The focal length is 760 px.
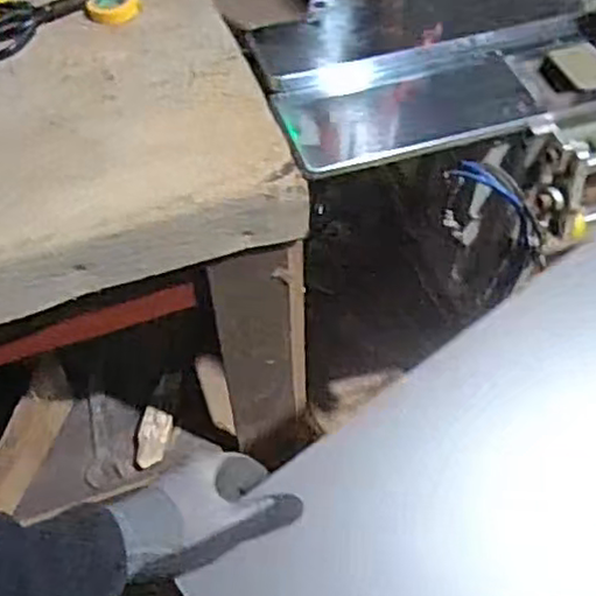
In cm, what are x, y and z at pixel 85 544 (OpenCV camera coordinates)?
(-13.8, 16.0, 49.7)

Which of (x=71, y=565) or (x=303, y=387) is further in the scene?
(x=303, y=387)

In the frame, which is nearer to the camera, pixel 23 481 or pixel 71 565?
pixel 71 565

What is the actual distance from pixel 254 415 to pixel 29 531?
65.3 centimetres

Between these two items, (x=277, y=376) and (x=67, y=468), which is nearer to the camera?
(x=277, y=376)

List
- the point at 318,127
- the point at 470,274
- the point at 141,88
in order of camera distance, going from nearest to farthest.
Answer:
the point at 141,88 < the point at 470,274 < the point at 318,127

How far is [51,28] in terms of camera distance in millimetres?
943

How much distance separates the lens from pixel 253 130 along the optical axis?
0.83 metres

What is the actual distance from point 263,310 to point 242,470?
16.56 inches

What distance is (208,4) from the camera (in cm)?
99.4

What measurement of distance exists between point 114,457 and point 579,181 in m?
0.84

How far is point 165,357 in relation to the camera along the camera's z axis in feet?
4.54

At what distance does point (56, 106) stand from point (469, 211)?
522mm

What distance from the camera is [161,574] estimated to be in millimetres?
498

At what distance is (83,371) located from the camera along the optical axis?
129.2cm

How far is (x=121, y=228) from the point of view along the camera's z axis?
29.94 inches

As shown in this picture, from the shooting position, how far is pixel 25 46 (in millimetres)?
927

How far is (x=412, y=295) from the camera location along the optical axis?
1.67 m

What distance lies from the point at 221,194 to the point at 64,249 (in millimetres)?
166

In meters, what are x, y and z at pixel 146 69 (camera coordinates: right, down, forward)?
(-0.179, -0.270, 0.897)

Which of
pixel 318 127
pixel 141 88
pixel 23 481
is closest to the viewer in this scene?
pixel 141 88

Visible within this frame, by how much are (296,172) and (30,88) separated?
32.6 centimetres

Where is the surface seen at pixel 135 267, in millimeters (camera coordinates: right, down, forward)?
(-168, -32, 790)
